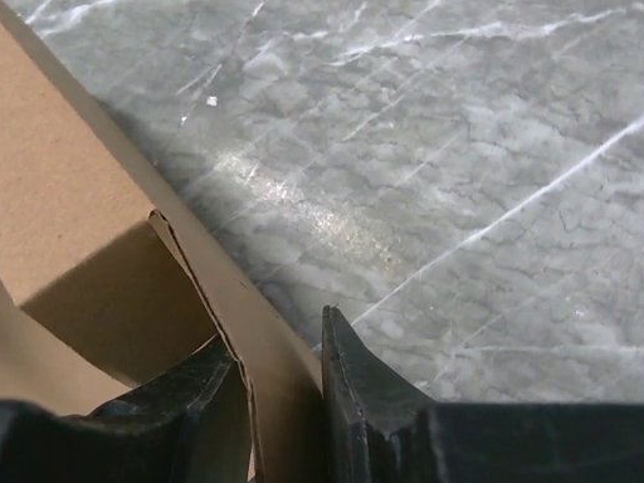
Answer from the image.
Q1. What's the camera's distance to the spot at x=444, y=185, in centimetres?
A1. 22.3 cm

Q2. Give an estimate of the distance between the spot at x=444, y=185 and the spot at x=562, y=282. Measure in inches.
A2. 2.5 in

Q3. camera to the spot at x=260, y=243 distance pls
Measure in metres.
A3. 0.237 m

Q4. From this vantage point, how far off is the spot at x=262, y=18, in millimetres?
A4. 268 mm

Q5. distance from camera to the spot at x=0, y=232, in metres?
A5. 0.107 m

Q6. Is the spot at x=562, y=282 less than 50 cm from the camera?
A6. yes

